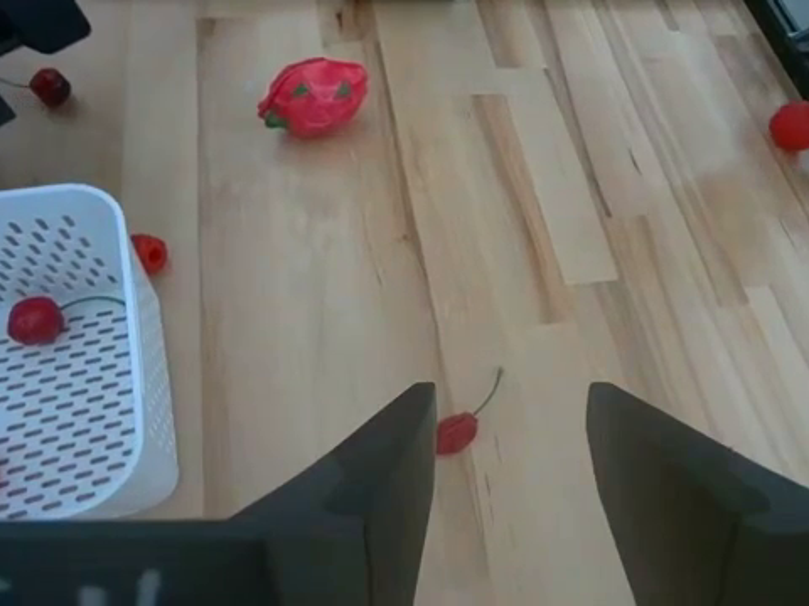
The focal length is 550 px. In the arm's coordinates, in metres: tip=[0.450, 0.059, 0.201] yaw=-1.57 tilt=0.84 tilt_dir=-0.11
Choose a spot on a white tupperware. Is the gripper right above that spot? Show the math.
White tupperware: at (149, 406)
Going straight down, the gripper lands at: (438, 519)
Offset right in the image ≈ -0.135 m
Offset up in the image ≈ 0.036 m
Image right, in the arm's axes = (cos(yaw), sin(yaw)) = (cos(-1.57), sin(-1.57)) = (0.001, -1.000)
Image up, in the arm's axes = (-sin(yaw), cos(yaw)) = (1.000, 0.001)
Move = offset right * image right + offset up * image up = -0.135 * (0.001, -1.000) + 0.036 * (1.000, 0.001) = (0.036, 0.135) m
Target = tip + move = (0.450, 0.059) + (0.036, 0.135) = (0.486, 0.194) m
Distance to move = sqrt(0.036^2 + 0.135^2) = 0.140 m
Lined up (within 0.02 m)? 0.140 >= 0.02, so no
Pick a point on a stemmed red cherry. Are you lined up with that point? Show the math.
Stemmed red cherry: at (457, 435)
Going straight down, the gripper lands at: (438, 519)
Offset right in the image ≈ 0.009 m
Offset up in the image ≈ 0.045 m
Image right, in the arm's axes = (cos(yaw), sin(yaw)) = (cos(-1.57), sin(-1.57)) = (0.001, -1.000)
Image up, in the arm's axes = (-sin(yaw), cos(yaw)) = (1.000, 0.001)
Move = offset right * image right + offset up * image up = 0.009 * (0.001, -1.000) + 0.045 * (1.000, 0.001) = (0.045, -0.009) m
Target = tip + move = (0.450, 0.059) + (0.045, -0.009) = (0.495, 0.050) m
Distance to move = sqrt(0.045^2 + (-0.009)^2) = 0.046 m
Lined up (within 0.02 m)? 0.046 >= 0.02, so no
